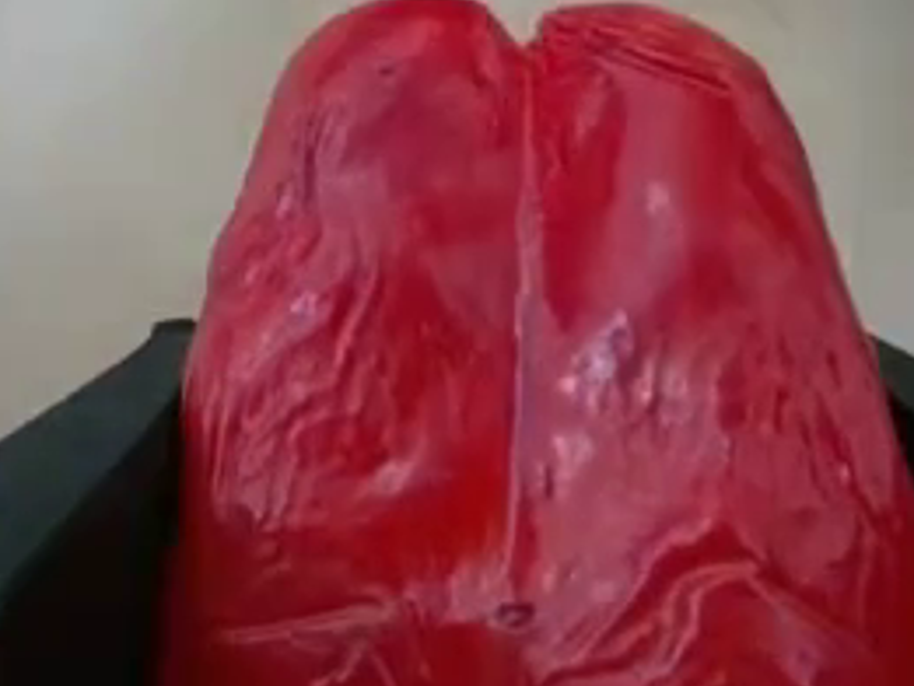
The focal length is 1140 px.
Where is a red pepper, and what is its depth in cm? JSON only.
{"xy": [555, 572], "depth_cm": 7.3}
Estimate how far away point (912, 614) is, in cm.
7.4
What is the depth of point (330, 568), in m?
0.075
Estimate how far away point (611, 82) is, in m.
0.093
